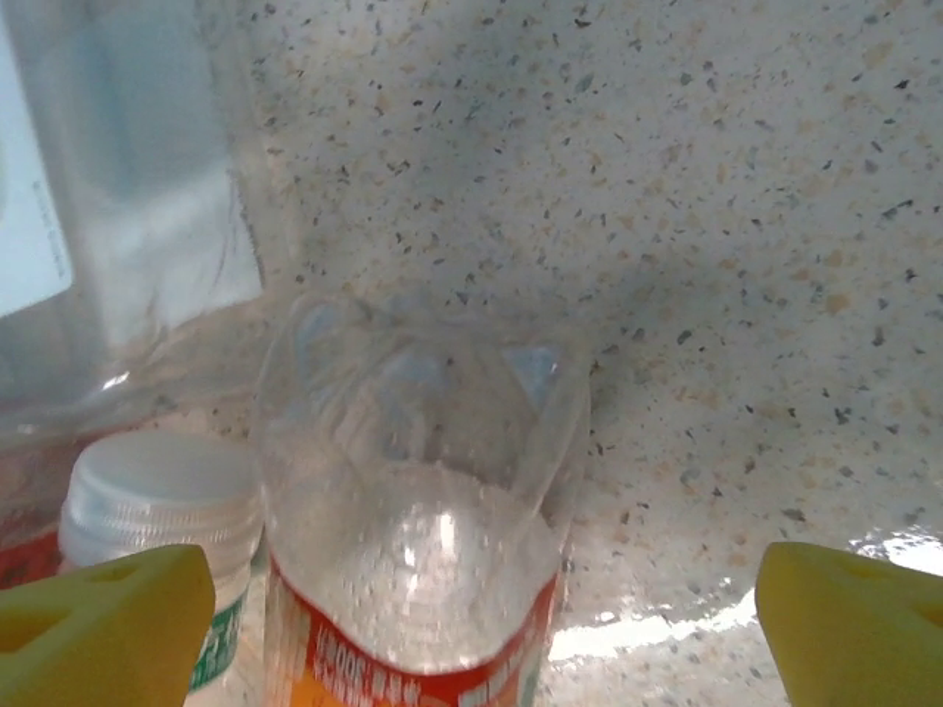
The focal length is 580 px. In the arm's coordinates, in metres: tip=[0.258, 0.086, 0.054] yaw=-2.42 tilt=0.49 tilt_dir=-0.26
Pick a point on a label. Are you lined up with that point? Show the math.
Label: at (34, 257)
Where the gripper would land: (530, 503)
Gap right in the picture ~ -0.081 m
Gap up in the picture ~ 0.054 m
Picture right, in the arm's axes = (cos(yaw), sin(yaw)) = (cos(-2.42), sin(-2.42)) = (-0.751, -0.661)
Picture up, in the arm's axes = (-sin(yaw), cos(yaw)) = (0.661, -0.751)
Move = gap right * picture right + gap up * picture up = -0.081 * (-0.751, -0.661) + 0.054 * (0.661, -0.751) = (0.097, 0.013) m
Goal = tip + move = (0.258, 0.086) + (0.097, 0.013) = (0.355, 0.099) m
Distance to move = sqrt(0.097**2 + 0.013**2) = 0.098 m
Lined up (within 0.02 m)? 0.098 >= 0.02, so no
